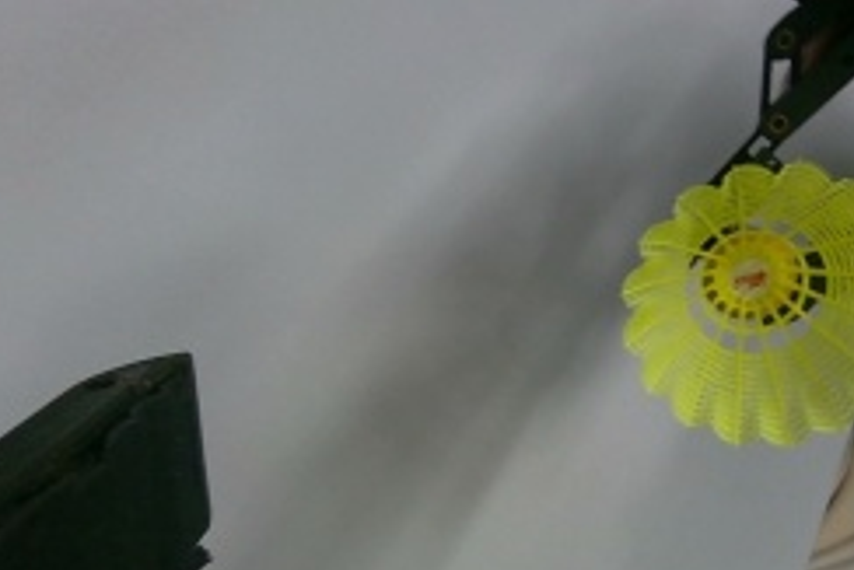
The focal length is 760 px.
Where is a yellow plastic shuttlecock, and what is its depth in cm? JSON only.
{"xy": [778, 285], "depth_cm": 18.9}
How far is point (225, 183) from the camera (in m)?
0.304
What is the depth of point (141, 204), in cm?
29.0
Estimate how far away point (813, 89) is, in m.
0.209
